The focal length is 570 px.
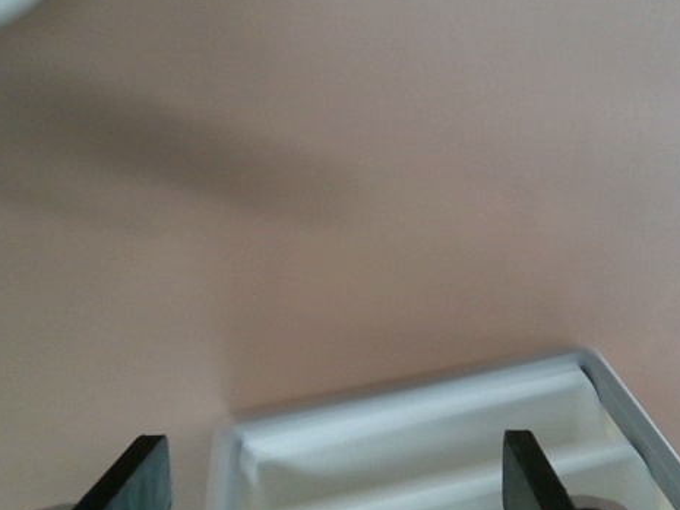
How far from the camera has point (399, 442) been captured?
0.41 metres

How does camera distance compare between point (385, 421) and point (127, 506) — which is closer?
point (127, 506)

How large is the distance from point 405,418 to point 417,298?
3.57 inches

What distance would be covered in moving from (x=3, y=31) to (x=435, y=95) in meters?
0.22

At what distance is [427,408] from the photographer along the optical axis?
40.7 centimetres

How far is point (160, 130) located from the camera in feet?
1.01

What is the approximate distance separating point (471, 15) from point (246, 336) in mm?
245

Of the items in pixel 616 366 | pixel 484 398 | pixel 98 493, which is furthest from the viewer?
pixel 616 366

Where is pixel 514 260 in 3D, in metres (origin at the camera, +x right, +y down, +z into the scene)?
(0.117, 0.004, 0.376)

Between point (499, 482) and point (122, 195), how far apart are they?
288 millimetres

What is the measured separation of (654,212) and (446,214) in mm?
145

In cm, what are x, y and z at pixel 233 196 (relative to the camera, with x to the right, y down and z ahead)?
(-6.2, -3.4, 33.2)

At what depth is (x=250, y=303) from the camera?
37.4cm

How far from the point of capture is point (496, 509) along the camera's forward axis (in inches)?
14.54

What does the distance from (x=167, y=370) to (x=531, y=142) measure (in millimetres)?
282

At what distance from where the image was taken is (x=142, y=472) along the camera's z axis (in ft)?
0.46

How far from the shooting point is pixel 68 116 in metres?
0.30

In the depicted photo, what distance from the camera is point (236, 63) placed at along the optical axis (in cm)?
29.3

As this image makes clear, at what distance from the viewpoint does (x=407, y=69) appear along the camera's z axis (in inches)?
11.89

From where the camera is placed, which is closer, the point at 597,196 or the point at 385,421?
the point at 597,196

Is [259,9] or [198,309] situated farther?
[198,309]

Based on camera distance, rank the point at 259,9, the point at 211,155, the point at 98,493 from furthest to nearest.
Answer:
the point at 211,155 > the point at 259,9 > the point at 98,493

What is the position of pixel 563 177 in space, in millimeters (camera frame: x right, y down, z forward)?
(141, -49, 347)
